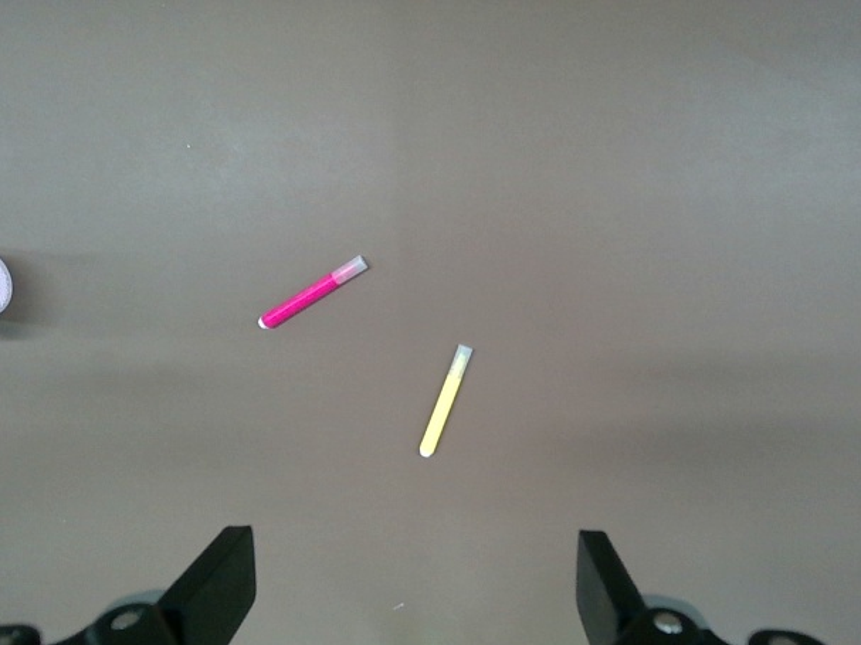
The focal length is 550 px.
Question: lateral/vertical alignment correction for the magenta-pink pen at x=345, y=272
Measure in cm. No need to be exact.
Answer: Left by 10 centimetres, then up by 8 centimetres.

Question: Report the depth value at the magenta-pink pen at x=345, y=272. Measure in cm. No need to be exact.
Answer: 58 centimetres.

Question: Along the viewing direction, how far away is the yellow pen at x=461, y=357 in cm? No need to be exact.
Answer: 59 centimetres.

